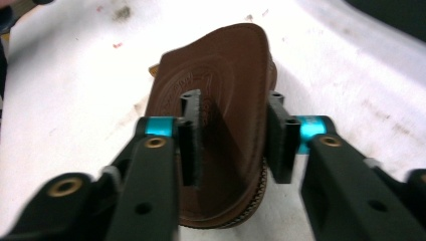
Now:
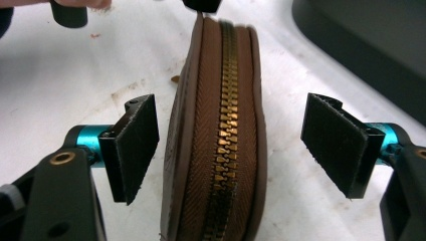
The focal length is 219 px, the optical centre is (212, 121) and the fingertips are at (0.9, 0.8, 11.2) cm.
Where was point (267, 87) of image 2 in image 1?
[305, 78]
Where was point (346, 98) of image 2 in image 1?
[419, 80]
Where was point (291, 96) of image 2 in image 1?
[338, 86]
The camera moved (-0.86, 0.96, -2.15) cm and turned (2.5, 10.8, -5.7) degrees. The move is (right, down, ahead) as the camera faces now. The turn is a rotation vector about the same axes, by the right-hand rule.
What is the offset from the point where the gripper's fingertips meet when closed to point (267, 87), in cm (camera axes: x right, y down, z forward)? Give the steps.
Match in image 1: (305, 78)
Lens distortion: small
With the camera's turn undone = (305, 78) rotated by (-2.5, -10.8, 5.7) degrees = (262, 97)
Shift in y = 97 - 87 = 10 px
Pixels from centre = 97 - 121 = -24 px
Depth = (focal length * move down - pixels from centre * move ahead) / shift = (219 * 0.96 - (-24) * (-2.15)) / 10 = (210.24 - 51.6) / 10 = 158.64 / 10 = 15.9 cm
Right of the camera = (x - centre x) * depth / focal length = (267 - 212) * 15.9 / 219 = 4.0 cm
Down from the camera = (y - centre y) * depth / focal length = (87 - 121) * 15.9 / 219 = -2.5 cm
From the fingertips = (right, down, depth) - fingertips = (4.0, -2.5, 15.9) - (0.9, 0.8, 11.2) = (3.1, -3.3, 4.7) cm
Between the fingers? no
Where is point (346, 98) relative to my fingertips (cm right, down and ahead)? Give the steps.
Match in image 1: (419, 80)
Lens distortion: small
With the camera's turn undone = (419, 80) rotated by (-2.5, -10.8, 5.7) degrees = (353, 111)
Shift in y = 111 - 98 = 13 px
Pixels from centre = 111 - 121 = -10 px
Depth = (focal length * move down - pixels from centre * move ahead) / shift = (219 * 0.96 - (-10) * (-2.15)) / 13 = (210.24 - 21.5) / 13 = 188.74 / 13 = 14.5 cm
Right of the camera = (x - centre x) * depth / focal length = (346 - 212) * 14.5 / 219 = 8.9 cm
Down from the camera = (y - centre y) * depth / focal length = (98 - 121) * 14.5 / 219 = -1.5 cm
From the fingertips = (right, down, depth) - fingertips = (8.9, -1.5, 14.5) - (0.9, 0.8, 11.2) = (8.0, -2.3, 3.3) cm
Between the fingers? no
